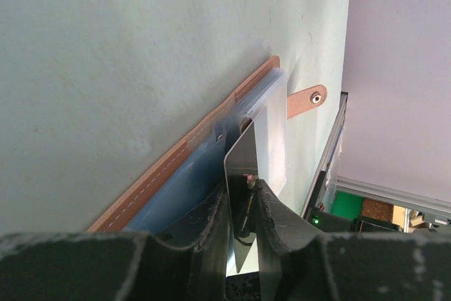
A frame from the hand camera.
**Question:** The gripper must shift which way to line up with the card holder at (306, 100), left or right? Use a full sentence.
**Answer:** The lateral correction needed for the card holder at (306, 100) is to the right.

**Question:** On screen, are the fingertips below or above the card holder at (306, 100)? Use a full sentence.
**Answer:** In the picture, the fingertips are below the card holder at (306, 100).

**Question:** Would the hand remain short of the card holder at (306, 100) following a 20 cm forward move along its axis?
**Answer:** no

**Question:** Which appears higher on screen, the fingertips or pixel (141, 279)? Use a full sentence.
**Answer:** In the image, the fingertips appear higher than pixel (141, 279).

